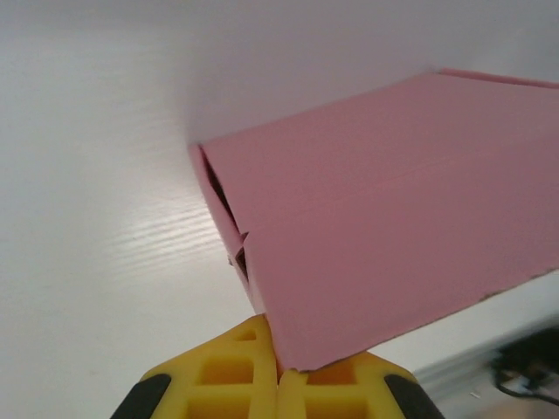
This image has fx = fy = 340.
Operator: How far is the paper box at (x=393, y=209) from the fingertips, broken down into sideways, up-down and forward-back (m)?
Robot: Right 0.031 metres / up 0.029 metres / forward 0.020 metres
